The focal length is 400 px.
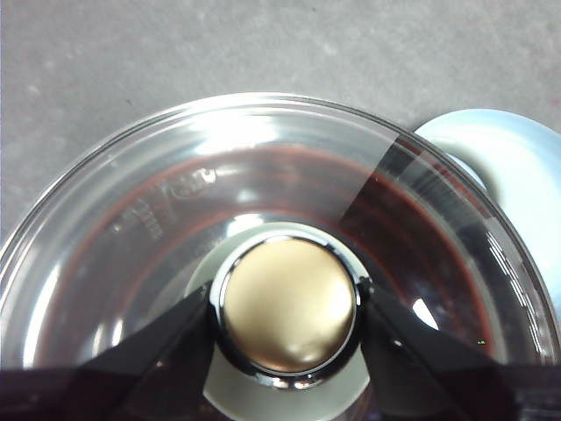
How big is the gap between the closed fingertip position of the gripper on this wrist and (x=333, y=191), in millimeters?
92

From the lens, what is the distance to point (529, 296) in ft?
0.59

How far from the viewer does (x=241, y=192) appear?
216 millimetres

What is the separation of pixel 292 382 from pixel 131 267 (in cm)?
13.1

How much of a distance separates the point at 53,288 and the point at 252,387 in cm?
11.8

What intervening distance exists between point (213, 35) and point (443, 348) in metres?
0.41

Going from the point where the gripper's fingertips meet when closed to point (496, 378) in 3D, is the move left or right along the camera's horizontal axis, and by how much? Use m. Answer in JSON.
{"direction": "right", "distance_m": 0.029}

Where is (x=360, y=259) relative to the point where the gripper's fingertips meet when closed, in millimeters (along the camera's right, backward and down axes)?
(39, -80, -1)

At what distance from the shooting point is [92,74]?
38.4cm

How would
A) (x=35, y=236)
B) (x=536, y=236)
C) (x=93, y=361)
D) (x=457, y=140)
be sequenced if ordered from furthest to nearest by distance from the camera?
1. (x=457, y=140)
2. (x=536, y=236)
3. (x=35, y=236)
4. (x=93, y=361)

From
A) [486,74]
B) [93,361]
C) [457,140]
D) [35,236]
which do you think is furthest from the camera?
[486,74]

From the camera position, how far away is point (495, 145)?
0.38 metres

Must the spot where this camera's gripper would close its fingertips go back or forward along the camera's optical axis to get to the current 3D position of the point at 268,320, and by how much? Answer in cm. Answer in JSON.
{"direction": "back", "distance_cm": 2.4}

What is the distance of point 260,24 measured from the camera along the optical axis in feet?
1.41

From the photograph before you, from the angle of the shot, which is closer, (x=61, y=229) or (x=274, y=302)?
(x=274, y=302)

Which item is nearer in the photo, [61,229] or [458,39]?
[61,229]

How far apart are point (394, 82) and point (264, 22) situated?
155mm

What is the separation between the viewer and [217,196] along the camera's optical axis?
21.5 centimetres

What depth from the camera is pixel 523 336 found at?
7.04 inches

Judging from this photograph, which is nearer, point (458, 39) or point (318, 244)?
point (318, 244)

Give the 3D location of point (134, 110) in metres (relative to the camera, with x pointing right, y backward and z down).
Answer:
(-0.142, -0.371, -0.094)

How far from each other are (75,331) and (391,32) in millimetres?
417

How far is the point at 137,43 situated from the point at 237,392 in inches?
15.19

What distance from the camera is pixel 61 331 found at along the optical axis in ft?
0.60

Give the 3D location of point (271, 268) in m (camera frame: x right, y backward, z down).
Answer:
(-0.005, -0.114, 0.017)

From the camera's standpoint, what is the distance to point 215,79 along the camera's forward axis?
393mm

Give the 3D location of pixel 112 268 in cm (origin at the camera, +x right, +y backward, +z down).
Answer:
(-8.8, -20.2, 2.9)
